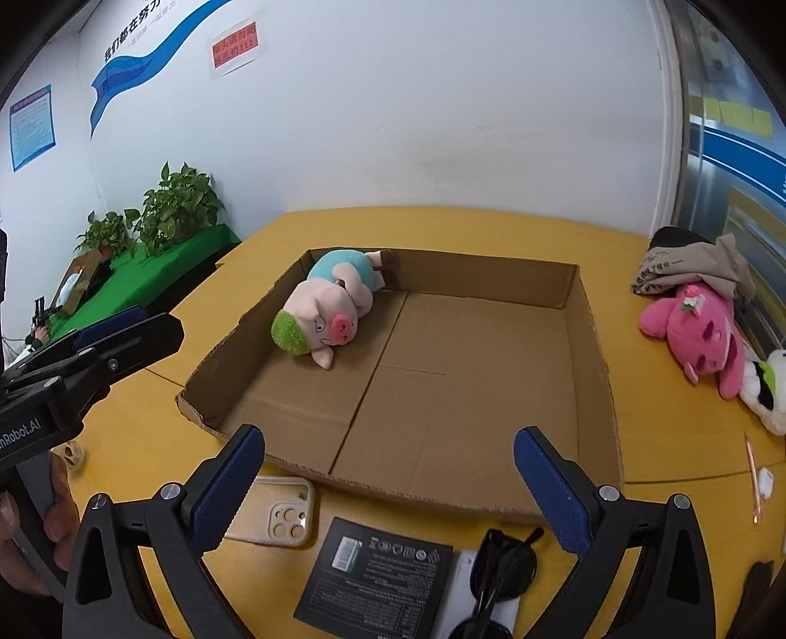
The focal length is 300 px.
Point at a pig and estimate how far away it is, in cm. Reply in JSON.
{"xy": [328, 310], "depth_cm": 36.5}
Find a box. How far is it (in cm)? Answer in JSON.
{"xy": [584, 314], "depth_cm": 32.2}
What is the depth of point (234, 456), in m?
0.083
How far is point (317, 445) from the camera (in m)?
0.307
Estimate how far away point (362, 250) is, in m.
0.471
